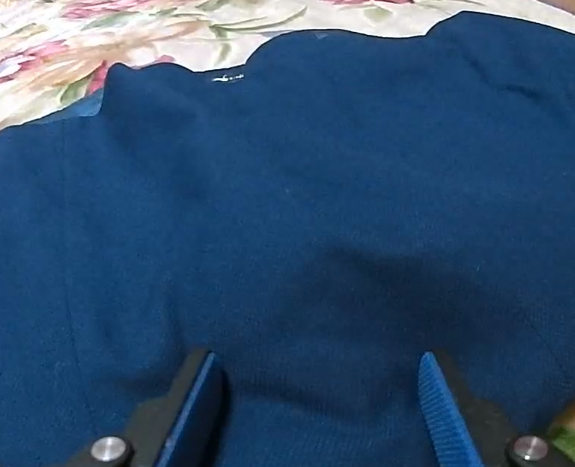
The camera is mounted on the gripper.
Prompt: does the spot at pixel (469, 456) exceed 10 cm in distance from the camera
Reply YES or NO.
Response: NO

